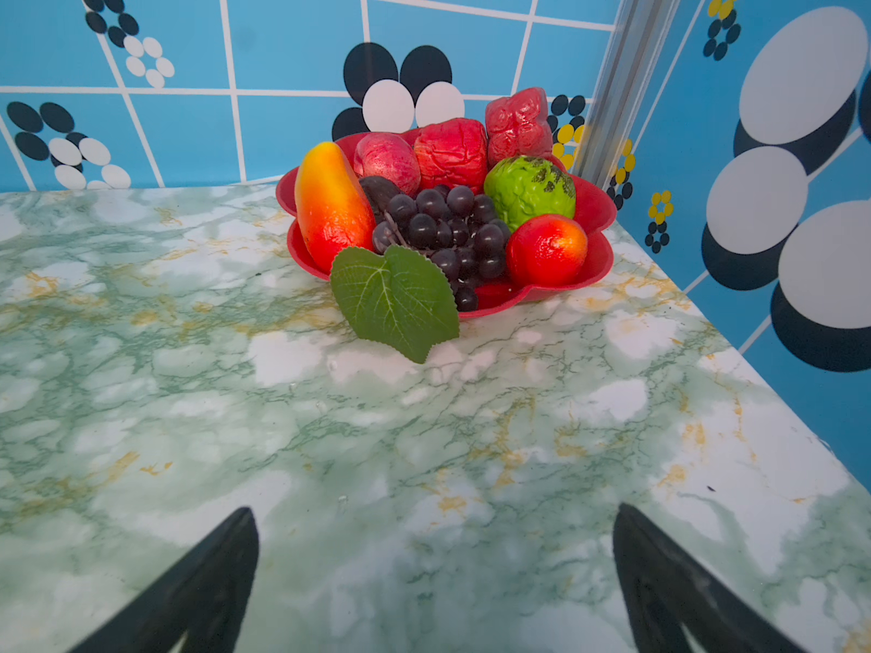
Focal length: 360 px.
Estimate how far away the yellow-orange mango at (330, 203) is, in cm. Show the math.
Real size ≈ 4.3 cm
Endpoints: (296, 220), (362, 189)
Size in the image = √((362 − 296)² + (220 − 189)²) = 73 px
Depth = focal length × real size ÷ size in the image = 360 × 4.3 ÷ 73 = 21.2 cm
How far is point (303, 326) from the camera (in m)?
0.246
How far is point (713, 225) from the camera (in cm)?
32.8
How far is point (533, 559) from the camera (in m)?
0.163
